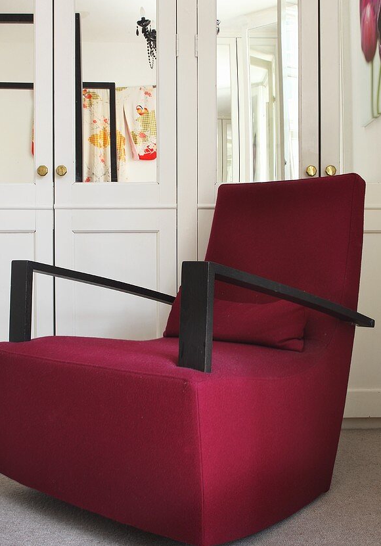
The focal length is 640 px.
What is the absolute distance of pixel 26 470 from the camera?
1544 millimetres

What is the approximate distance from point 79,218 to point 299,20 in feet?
3.56

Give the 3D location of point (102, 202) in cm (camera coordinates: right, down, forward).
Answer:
(-32, -26, 233)

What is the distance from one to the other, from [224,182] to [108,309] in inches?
24.9

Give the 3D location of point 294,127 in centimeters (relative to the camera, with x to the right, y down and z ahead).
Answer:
(38, -54, 233)

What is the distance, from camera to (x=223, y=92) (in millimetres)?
2324

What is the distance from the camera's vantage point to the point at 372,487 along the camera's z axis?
5.63ft

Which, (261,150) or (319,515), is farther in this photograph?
(261,150)

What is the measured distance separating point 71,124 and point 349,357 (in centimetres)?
133

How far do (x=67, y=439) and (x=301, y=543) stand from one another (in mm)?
550

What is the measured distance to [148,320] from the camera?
2353 mm

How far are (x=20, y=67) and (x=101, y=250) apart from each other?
743 mm

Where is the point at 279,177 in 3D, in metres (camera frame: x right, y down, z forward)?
(0.33, -0.35, 2.34)

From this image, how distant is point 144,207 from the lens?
233 cm

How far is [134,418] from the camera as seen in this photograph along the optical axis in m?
1.29

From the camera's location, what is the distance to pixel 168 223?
234cm

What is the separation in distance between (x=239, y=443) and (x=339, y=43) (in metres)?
1.63

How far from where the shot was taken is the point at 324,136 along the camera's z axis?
7.61 ft

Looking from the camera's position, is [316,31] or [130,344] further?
[316,31]

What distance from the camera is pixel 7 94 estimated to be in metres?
2.32

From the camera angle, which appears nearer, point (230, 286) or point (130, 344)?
point (130, 344)

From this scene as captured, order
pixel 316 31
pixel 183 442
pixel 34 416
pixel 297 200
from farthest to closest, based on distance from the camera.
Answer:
pixel 316 31, pixel 297 200, pixel 34 416, pixel 183 442

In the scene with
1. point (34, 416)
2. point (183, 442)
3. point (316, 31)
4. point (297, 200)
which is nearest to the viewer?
point (183, 442)
